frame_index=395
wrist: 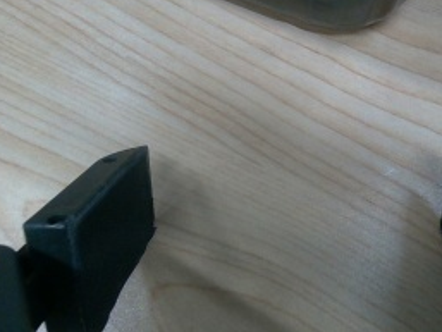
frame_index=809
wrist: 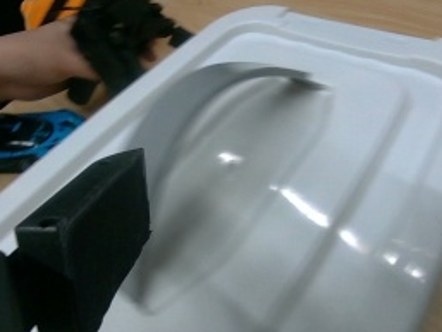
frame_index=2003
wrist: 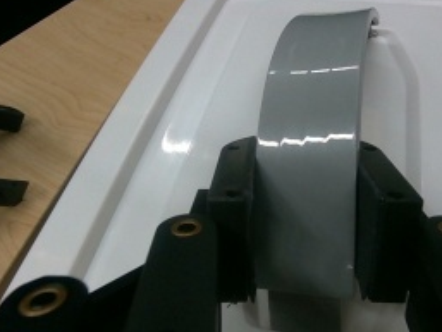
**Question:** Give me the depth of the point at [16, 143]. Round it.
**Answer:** 15 in.

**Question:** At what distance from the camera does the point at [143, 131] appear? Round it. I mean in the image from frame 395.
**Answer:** 5 in.

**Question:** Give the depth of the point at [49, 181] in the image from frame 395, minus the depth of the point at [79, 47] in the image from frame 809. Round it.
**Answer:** -8 in.

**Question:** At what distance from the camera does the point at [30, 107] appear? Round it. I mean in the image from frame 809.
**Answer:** 18 in.

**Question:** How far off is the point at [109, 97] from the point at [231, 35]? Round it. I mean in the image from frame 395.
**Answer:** 2 in.

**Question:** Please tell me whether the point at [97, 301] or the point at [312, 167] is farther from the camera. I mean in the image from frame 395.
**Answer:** The point at [312, 167].

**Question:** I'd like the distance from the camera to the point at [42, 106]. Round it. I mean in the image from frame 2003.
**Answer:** 16 in.

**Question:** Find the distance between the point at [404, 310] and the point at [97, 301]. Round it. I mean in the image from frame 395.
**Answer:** 3 in.

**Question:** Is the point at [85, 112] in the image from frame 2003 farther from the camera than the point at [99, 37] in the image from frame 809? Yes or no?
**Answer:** Yes.

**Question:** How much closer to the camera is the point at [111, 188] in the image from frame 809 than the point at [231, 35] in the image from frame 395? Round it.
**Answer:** 2 in.

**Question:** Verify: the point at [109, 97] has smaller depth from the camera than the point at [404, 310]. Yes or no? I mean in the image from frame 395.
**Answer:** No.

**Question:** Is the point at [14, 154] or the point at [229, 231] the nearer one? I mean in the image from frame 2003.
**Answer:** The point at [229, 231].

